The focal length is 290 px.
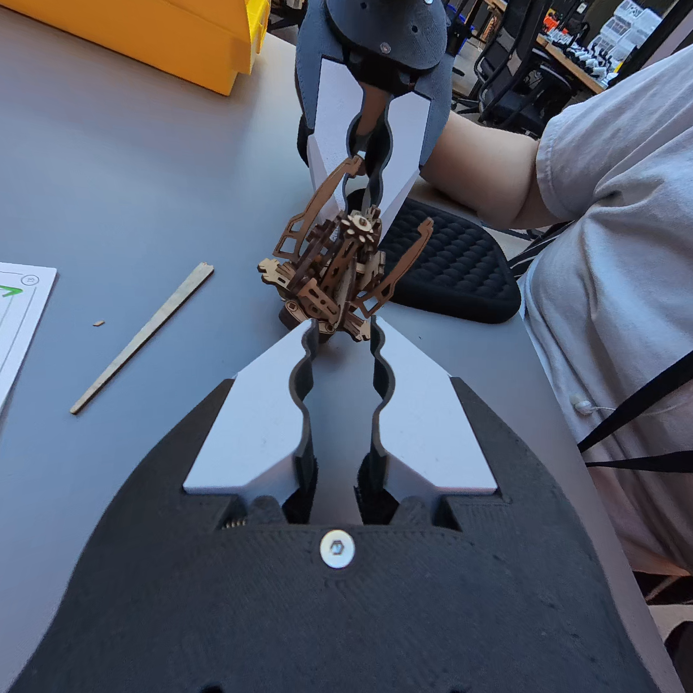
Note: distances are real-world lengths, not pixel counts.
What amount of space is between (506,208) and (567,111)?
0.10m

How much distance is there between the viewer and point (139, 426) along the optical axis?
5.19 inches

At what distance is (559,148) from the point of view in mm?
303

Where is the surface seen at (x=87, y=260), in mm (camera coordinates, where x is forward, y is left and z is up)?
(160, 143, 47)

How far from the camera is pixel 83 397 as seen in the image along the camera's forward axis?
0.13m

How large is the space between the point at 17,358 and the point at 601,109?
0.47m

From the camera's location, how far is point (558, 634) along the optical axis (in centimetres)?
4.1

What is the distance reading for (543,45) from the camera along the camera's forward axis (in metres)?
2.05

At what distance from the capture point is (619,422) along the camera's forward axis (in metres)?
0.22

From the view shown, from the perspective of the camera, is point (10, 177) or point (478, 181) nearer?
point (10, 177)

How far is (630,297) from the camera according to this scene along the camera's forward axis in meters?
0.23

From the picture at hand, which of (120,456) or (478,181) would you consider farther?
(478,181)

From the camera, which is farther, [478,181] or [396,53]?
[478,181]

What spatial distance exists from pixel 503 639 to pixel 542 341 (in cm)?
29.5

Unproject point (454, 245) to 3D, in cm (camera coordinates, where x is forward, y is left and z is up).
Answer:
(27.5, -10.2, 9.5)

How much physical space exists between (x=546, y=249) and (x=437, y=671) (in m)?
0.38

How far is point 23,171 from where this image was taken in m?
0.17
